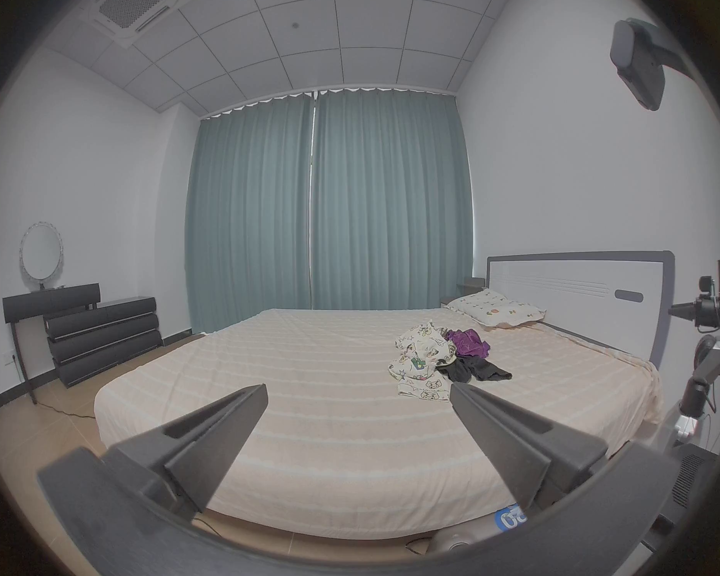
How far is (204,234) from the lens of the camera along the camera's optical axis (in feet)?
6.351

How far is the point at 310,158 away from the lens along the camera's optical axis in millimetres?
1839

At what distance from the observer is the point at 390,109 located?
69.81 inches

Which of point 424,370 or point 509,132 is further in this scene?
point 509,132

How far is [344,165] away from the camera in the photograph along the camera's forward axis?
185.2 cm

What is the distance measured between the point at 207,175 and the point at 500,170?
3112 mm

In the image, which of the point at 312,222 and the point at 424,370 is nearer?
the point at 424,370

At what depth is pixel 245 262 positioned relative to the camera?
1.972 m

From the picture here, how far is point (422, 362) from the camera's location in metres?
0.614

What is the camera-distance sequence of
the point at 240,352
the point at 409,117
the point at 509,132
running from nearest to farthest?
the point at 240,352 → the point at 509,132 → the point at 409,117

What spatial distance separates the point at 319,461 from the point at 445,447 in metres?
0.251

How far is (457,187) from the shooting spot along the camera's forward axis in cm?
187.0

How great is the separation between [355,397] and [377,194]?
73.18 inches

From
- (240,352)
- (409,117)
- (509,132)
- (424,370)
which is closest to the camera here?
(424,370)

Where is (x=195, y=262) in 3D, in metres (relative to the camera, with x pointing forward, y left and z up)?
(1.974, 1.988, 0.310)

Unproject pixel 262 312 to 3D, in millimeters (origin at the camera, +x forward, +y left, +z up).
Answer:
(1559, 810, -206)

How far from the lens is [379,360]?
738 mm

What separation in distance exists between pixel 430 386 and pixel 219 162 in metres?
2.918

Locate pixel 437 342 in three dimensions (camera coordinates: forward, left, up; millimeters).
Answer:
(695, -284, -198)

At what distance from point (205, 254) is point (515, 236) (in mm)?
3078

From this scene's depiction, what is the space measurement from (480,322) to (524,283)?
497 mm

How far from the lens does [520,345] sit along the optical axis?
0.756m

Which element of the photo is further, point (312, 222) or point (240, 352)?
point (312, 222)
